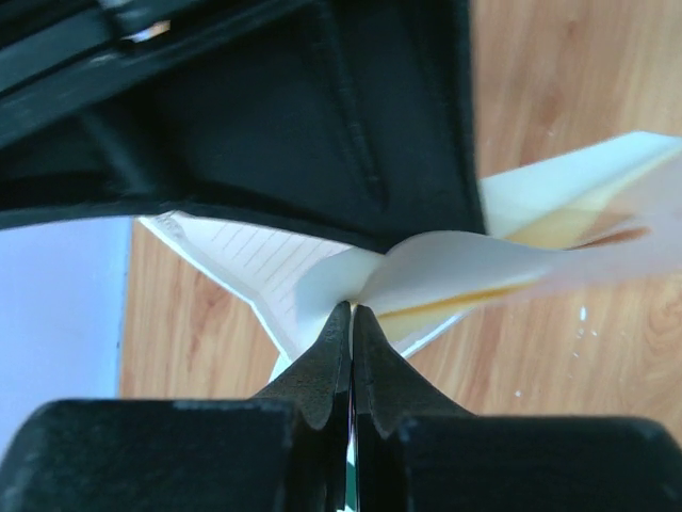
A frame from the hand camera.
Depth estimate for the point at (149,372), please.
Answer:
21.9 in
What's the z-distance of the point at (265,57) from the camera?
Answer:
3.2 in
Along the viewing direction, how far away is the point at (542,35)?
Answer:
11.3 in
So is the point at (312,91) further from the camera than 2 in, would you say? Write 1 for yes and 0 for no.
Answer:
1
